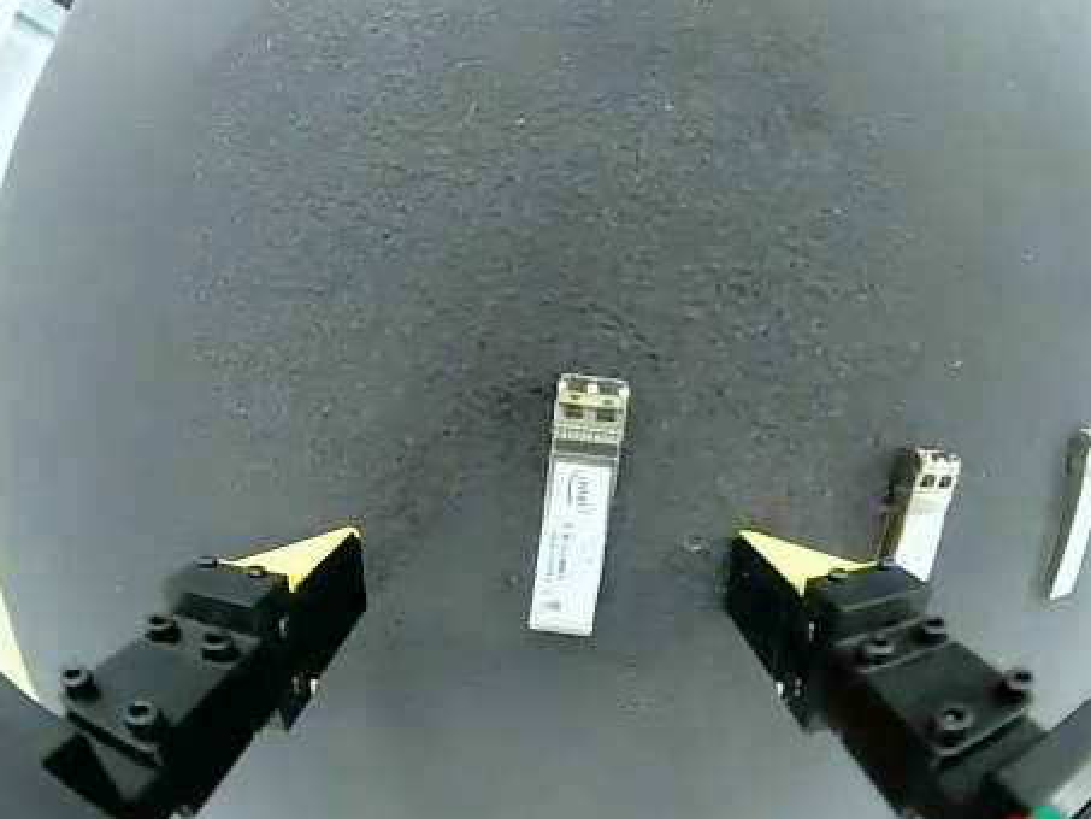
How far away from the viewer does the slim silver metal optical module at 593,403 sit (cm)? -> 10.0
What's the slim silver metal optical module at 593,403's width (cm)? -> 1.3
